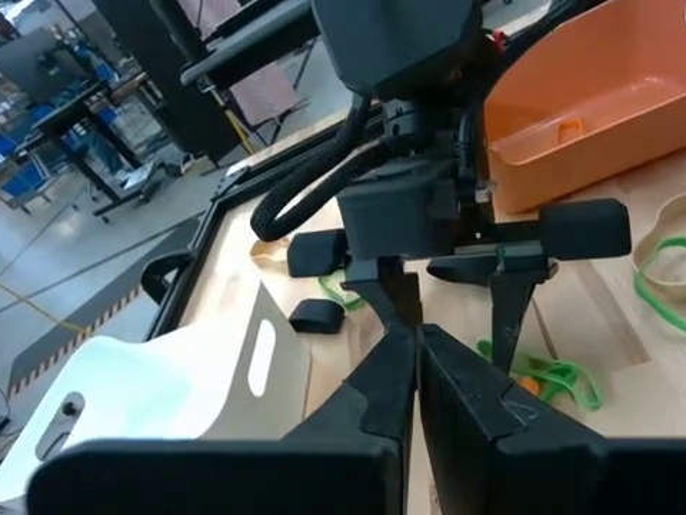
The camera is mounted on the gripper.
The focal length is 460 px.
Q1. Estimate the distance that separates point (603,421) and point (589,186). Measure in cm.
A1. approximately 19.3 centimetres

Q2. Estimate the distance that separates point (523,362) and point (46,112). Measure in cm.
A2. approximately 452.0 centimetres

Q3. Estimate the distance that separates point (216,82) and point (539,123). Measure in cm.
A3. approximately 75.0 centimetres

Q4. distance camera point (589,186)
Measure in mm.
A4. approximately 345 millimetres

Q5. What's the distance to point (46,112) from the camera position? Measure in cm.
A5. approximately 384.6 centimetres

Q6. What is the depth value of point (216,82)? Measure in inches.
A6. approximately 38.7 inches

